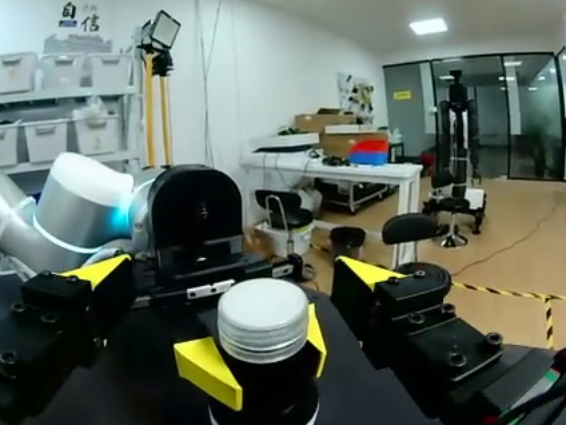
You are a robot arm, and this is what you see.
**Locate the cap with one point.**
column 263, row 320

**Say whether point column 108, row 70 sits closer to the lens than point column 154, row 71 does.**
Yes.

